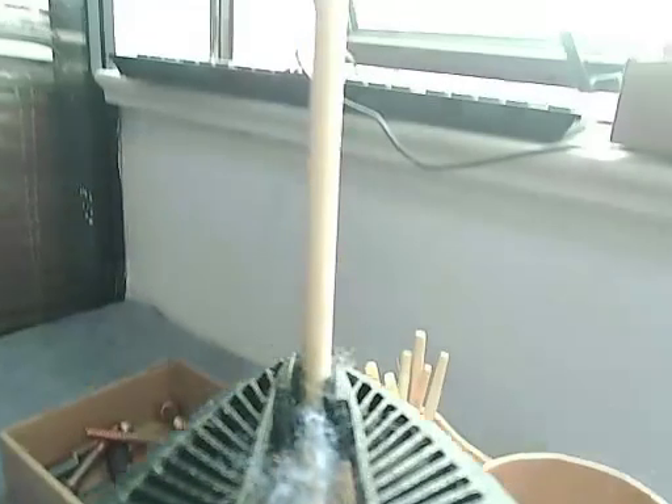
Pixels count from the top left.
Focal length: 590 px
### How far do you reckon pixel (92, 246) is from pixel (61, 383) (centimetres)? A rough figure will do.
20 centimetres.

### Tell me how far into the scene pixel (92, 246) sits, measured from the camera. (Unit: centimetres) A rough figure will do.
71 centimetres.

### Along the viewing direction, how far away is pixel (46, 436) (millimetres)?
443 millimetres.

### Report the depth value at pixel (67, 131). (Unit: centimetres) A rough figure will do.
66 centimetres.

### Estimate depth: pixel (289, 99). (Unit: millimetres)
485 millimetres.

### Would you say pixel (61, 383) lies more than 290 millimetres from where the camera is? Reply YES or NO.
YES.

